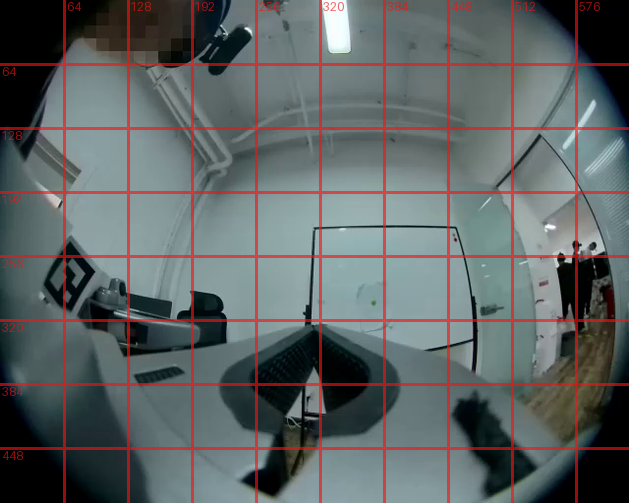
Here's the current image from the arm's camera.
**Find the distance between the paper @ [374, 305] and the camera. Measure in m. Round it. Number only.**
0.9

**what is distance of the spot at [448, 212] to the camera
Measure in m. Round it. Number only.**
1.4

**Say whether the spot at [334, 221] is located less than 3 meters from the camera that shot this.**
Yes.

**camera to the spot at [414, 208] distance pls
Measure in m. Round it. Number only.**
1.4

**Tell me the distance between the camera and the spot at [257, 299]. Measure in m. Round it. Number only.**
1.3

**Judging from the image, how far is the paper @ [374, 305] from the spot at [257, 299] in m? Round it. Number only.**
1.0

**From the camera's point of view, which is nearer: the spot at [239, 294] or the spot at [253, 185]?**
spot at [239, 294]

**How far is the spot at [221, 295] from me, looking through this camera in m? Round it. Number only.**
1.3

